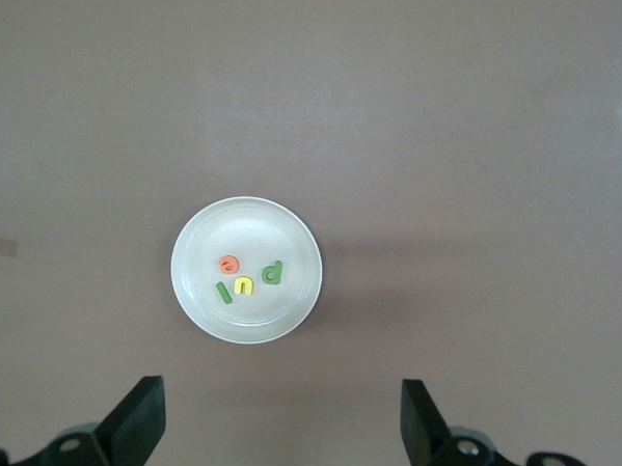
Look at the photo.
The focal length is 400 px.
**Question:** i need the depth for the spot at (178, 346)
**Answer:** approx. 56.6cm

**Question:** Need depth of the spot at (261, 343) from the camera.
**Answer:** approx. 56.5cm

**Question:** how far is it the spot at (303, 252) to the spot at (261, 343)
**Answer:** approx. 14.5cm

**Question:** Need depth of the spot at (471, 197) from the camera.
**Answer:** approx. 53.8cm

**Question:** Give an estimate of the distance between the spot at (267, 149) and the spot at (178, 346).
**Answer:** approx. 30.2cm

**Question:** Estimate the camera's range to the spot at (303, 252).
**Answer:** approx. 53.9cm

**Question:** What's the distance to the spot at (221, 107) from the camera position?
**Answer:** approx. 52.3cm

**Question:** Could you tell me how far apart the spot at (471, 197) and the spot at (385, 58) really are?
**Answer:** approx. 21.4cm

